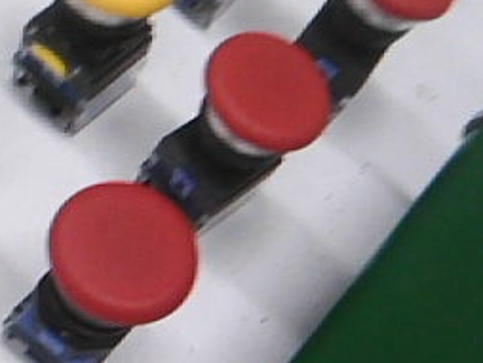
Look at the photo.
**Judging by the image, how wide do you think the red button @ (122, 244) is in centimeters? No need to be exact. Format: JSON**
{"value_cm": 4}

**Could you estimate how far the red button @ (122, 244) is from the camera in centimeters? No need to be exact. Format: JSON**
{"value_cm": 23}

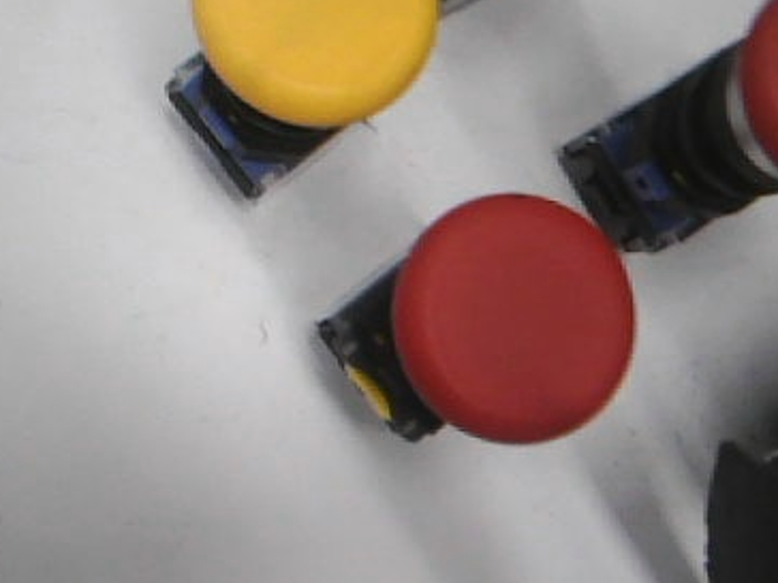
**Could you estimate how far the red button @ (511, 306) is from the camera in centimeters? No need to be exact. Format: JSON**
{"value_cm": 16}

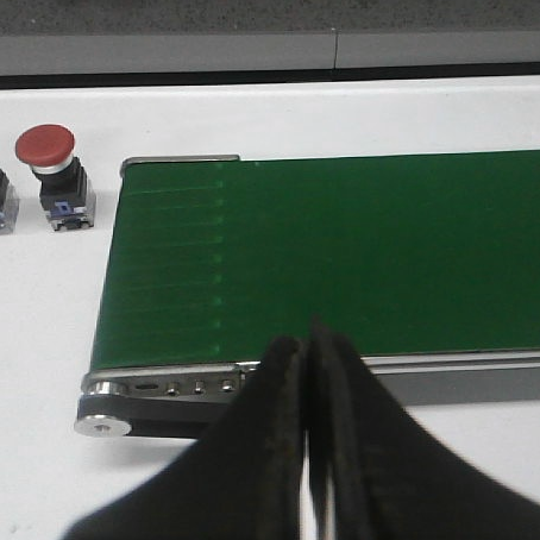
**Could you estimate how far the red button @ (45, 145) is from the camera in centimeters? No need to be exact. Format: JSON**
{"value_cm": 39}

